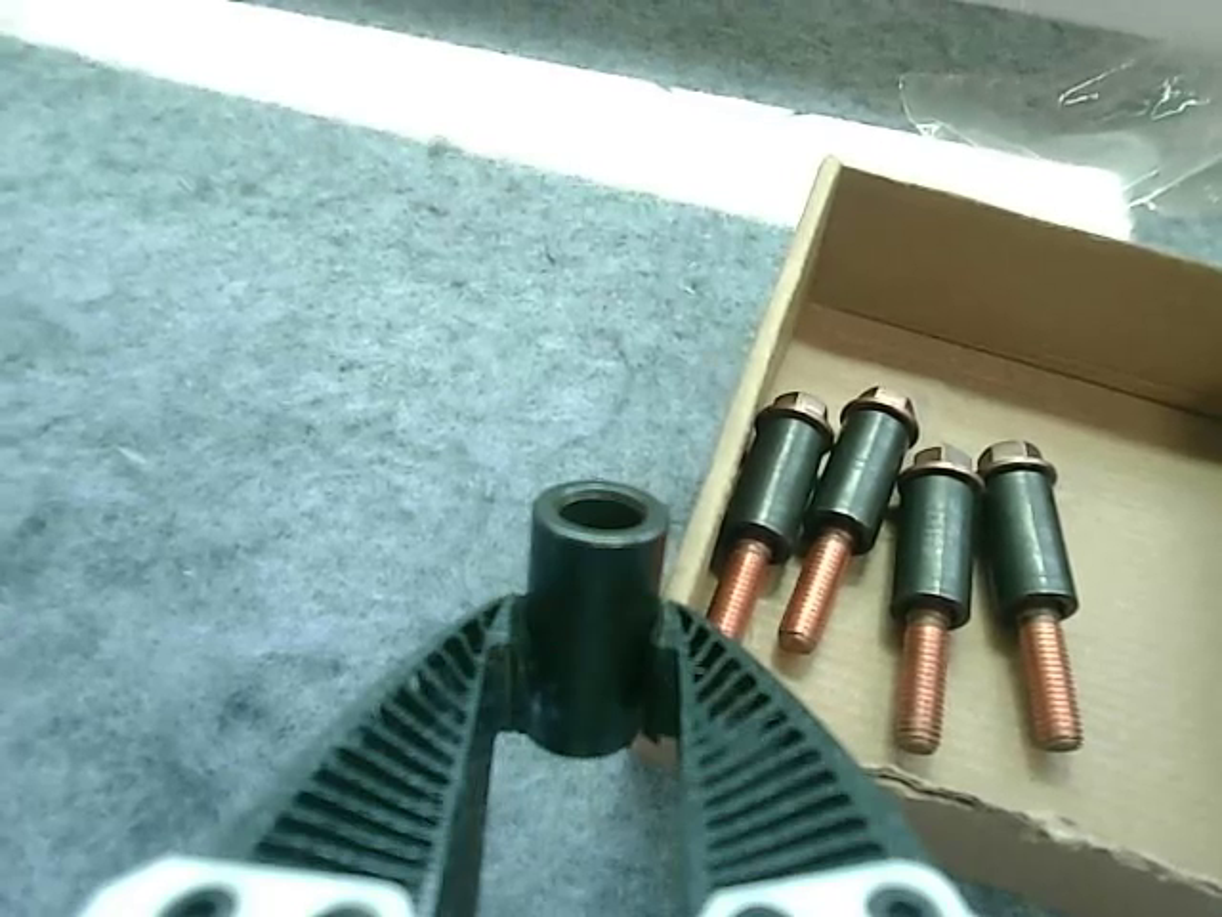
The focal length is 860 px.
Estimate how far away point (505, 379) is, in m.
0.241
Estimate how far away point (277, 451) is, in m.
0.221
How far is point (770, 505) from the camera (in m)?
0.203
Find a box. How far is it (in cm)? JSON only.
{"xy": [993, 289], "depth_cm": 24.3}
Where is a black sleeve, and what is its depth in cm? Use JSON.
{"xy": [598, 608], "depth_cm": 11.4}
